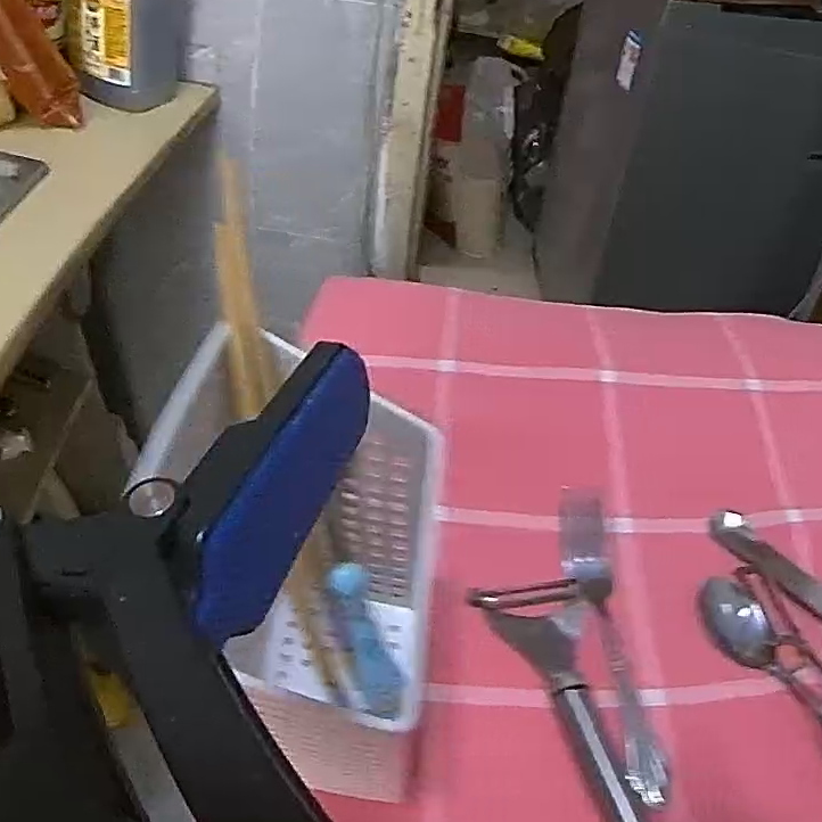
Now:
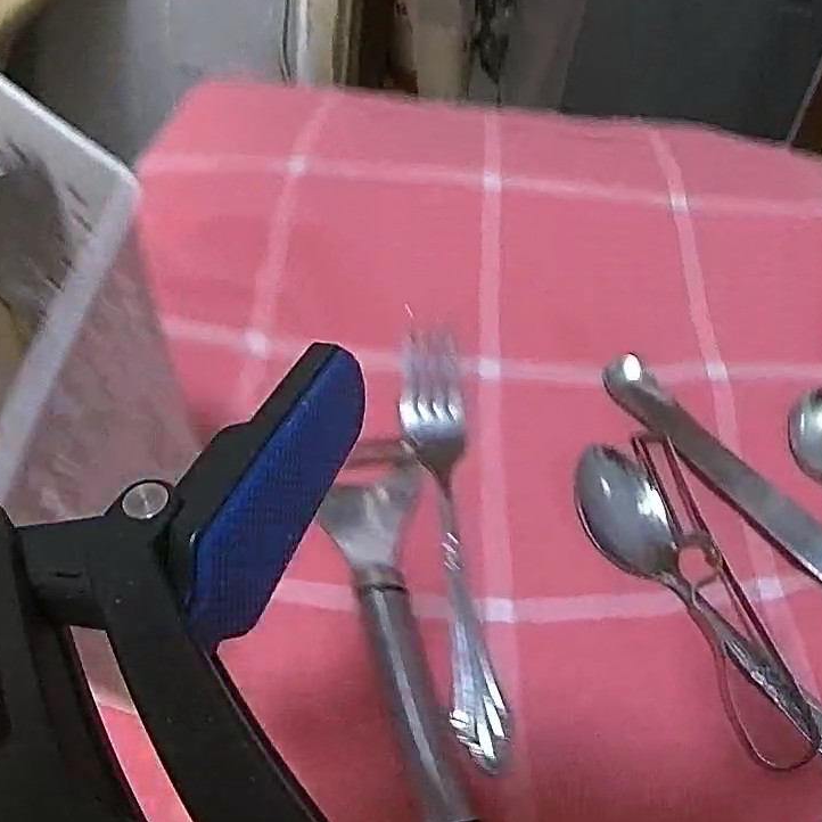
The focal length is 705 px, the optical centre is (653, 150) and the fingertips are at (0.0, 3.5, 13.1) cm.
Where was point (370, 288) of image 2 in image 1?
[523, 467]
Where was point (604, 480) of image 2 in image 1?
[722, 602]
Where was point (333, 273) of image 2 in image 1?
[490, 457]
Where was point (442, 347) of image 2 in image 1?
[591, 511]
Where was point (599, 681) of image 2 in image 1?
[731, 740]
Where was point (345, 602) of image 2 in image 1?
[542, 702]
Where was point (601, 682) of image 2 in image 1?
[733, 741]
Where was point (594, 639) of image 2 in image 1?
[725, 712]
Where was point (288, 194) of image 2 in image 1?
[443, 392]
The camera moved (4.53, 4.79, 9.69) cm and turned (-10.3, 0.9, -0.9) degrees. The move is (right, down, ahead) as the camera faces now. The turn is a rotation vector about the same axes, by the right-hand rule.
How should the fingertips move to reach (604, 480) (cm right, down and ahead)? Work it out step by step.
Same point in image 1: (722, 602)
Lens distortion: too large to triangulate
Depth by eye ≈ 24.2 cm
Right of the camera ≈ -1.8 cm
Down from the camera ≈ 12.3 cm
From the fingertips = (right, down, depth) − fingertips = (-1.8, 12.3, 24.2) − (0.0, 3.5, 13.1) = (-1.8, 8.8, 11.1) cm
Would the fingertips close on that exact spot? no
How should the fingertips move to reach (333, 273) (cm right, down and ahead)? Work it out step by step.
Same point in image 1: (490, 457)
Lens distortion: too large to triangulate
Depth by eye ≈ 29.2 cm
Right of the camera ≈ -14.5 cm
Down from the camera ≈ 5.6 cm
From the fingertips = (right, down, depth) − fingertips = (-14.5, 5.6, 29.2) − (0.0, 3.5, 13.1) = (-14.5, 2.1, 16.1) cm
Would the fingertips close on that exact spot? no
